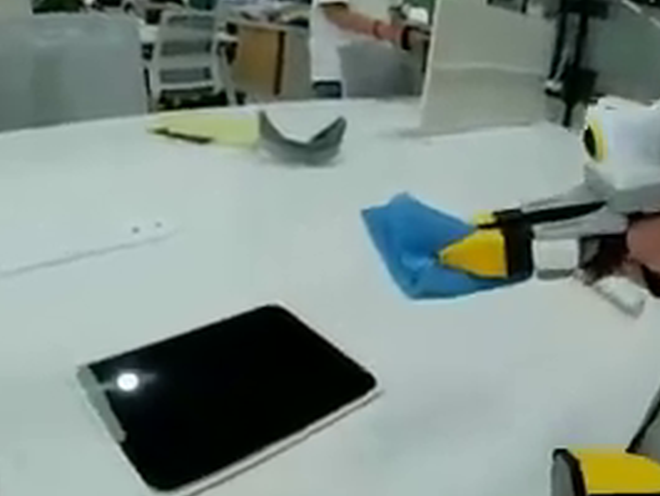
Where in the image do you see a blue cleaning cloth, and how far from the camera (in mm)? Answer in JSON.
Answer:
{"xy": [409, 240], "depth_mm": 368}

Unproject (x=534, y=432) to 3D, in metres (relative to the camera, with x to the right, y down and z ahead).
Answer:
(0.191, 0.169, 0.442)

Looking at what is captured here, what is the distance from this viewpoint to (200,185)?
33.31 inches

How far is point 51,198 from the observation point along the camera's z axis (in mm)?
724

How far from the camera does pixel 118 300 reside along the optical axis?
53.0 centimetres

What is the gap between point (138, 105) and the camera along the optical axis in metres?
1.271

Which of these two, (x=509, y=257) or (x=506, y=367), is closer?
(x=509, y=257)

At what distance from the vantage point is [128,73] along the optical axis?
122.6cm

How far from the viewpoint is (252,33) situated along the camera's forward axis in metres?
4.660

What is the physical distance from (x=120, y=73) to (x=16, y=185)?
572 millimetres

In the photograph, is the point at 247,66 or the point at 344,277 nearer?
the point at 344,277

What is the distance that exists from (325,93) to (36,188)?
1.224 m

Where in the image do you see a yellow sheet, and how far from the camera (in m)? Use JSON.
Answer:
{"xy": [210, 128], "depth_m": 1.149}

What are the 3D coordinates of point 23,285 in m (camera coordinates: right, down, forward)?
(-0.340, 0.045, 0.519)

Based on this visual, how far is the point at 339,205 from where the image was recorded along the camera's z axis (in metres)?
0.858

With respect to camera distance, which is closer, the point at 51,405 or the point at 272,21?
the point at 51,405

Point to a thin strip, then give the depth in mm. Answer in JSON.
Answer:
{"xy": [73, 248], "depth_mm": 608}

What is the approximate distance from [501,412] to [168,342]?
1.057 ft

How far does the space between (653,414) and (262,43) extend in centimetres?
475.3

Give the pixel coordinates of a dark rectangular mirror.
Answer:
[230,395]

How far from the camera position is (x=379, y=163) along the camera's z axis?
109.5cm
